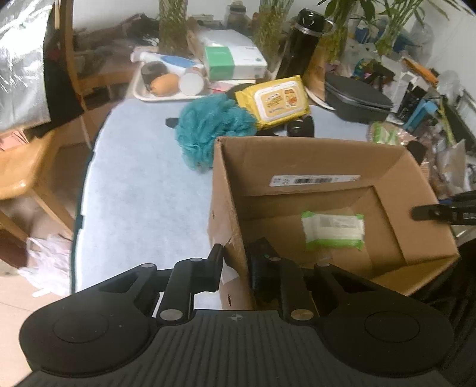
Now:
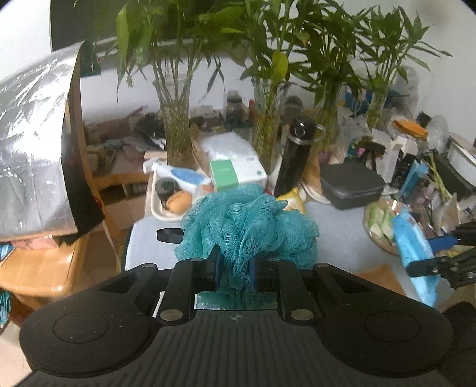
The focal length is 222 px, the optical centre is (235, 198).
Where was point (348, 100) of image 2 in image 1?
[358, 35]
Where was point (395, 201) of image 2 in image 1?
[400, 129]
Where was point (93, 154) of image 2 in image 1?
[80, 56]
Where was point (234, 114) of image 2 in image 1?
[236, 22]
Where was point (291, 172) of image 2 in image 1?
[295, 62]
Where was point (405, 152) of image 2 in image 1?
[414, 85]
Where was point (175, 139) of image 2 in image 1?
[168, 26]
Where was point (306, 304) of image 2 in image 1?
on the gripper
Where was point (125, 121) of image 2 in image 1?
[118, 28]
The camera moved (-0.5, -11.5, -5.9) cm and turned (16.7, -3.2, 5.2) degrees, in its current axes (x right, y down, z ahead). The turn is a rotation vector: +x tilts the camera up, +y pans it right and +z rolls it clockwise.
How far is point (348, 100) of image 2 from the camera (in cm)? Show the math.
Same point in image 1: (358, 35)
Lens distortion: too large to triangulate
Depth ≈ 105.6 cm
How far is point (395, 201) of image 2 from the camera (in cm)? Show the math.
Same point in image 1: (400, 129)
Lens distortion: too large to triangulate
Depth ≈ 59.2 cm
